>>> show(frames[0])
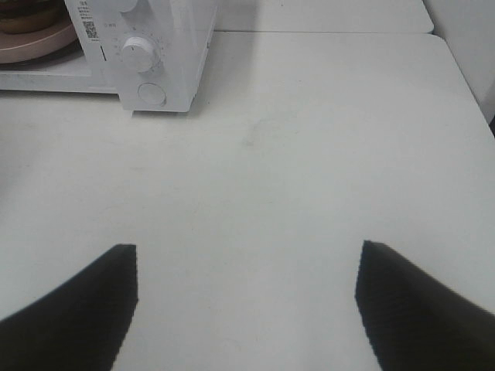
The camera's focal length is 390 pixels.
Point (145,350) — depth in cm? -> approximately 34.5cm
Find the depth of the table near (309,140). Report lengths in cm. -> approximately 51.3cm
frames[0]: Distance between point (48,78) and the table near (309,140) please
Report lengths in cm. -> approximately 36.0cm
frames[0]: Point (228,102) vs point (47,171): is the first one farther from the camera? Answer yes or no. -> yes
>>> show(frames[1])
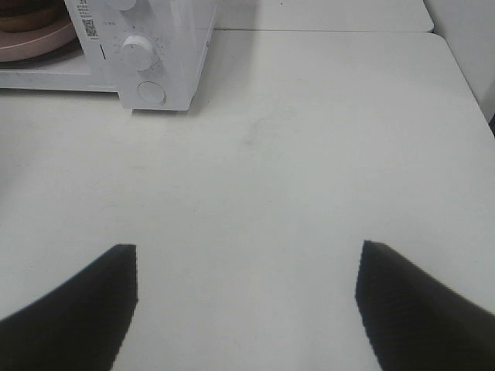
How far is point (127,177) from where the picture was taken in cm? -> approximately 47.6cm
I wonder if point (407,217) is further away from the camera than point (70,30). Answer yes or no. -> no
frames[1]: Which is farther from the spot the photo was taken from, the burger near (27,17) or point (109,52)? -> the burger near (27,17)
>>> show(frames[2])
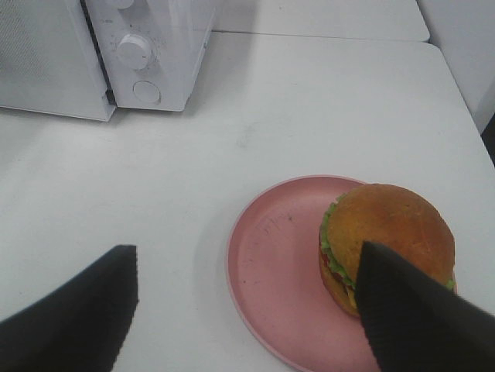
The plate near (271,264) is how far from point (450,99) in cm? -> approximately 39.0cm
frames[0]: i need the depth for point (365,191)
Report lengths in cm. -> approximately 45.4cm
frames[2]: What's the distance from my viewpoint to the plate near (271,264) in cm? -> approximately 39.3cm
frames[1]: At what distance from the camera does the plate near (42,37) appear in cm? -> approximately 53.5cm
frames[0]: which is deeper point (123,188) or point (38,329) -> point (123,188)
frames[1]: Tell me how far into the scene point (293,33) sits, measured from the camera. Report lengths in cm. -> approximately 68.7cm
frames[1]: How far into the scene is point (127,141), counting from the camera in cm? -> approximately 51.8cm
